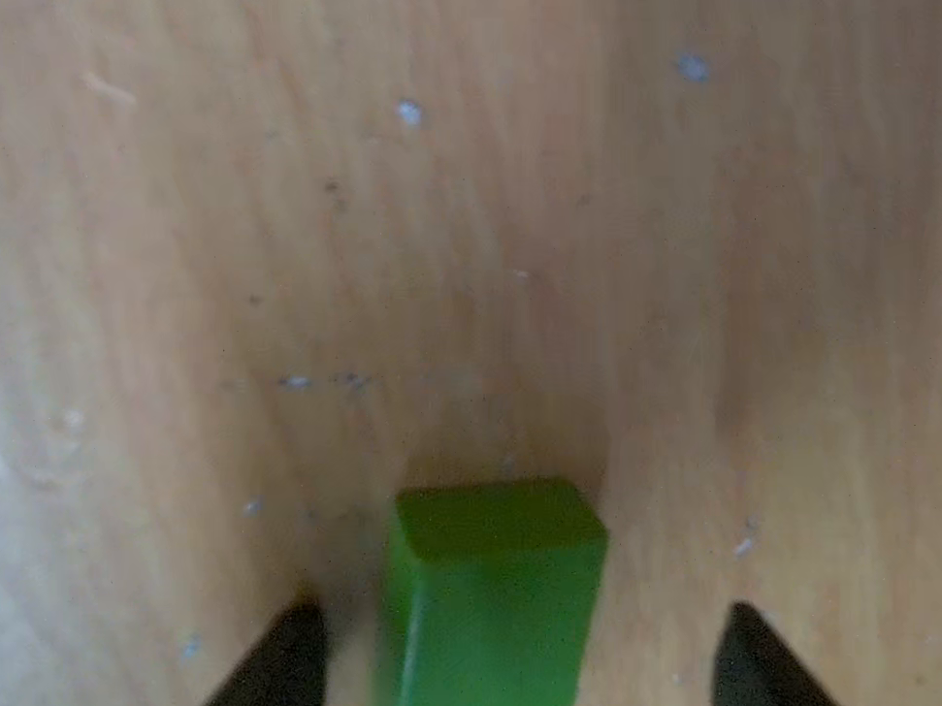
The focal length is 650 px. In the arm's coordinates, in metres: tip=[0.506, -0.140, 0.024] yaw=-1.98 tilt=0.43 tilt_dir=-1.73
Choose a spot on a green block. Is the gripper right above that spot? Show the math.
Green block: at (483, 696)
Where the gripper would land: (503, 637)
Error right in the image ≈ -0.006 m
Error up in the image ≈ -0.001 m
Image right, in the arm's axes = (cos(yaw), sin(yaw)) = (cos(-1.98), sin(-1.98)) = (-0.398, -0.917)
Image up, in the arm's axes = (-sin(yaw), cos(yaw)) = (0.917, -0.398)
Move = error right * image right + error up * image up = -0.006 * (-0.398, -0.917) + (-0.001) * (0.917, -0.398) = (0.001, 0.006) m
Goal = tip + move = (0.506, -0.140) + (0.001, 0.006) = (0.507, -0.134) m
Length of the move = sqrt(0.001^2 + 0.006^2) = 0.006 m
Lined up (within 0.02 m)? 0.006 < 0.02, so yes
